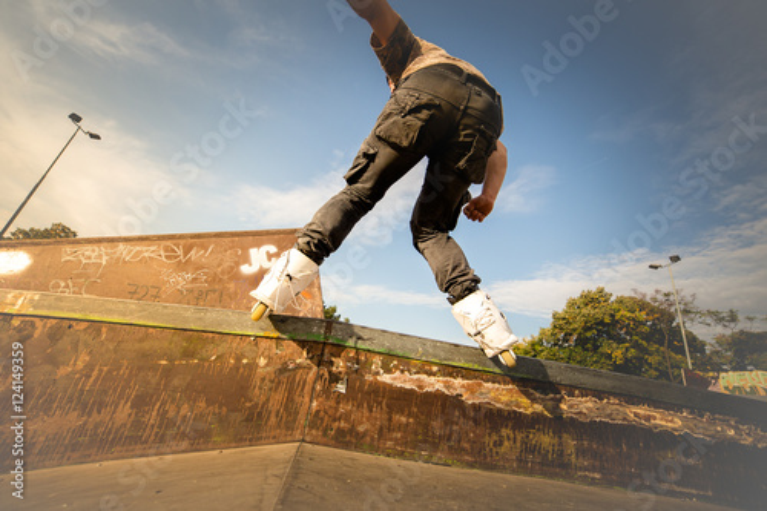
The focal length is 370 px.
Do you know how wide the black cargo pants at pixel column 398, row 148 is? 1.5 feet
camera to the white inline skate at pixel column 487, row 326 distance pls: 4.6 feet
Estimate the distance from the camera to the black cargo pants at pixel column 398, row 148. 4.5 feet
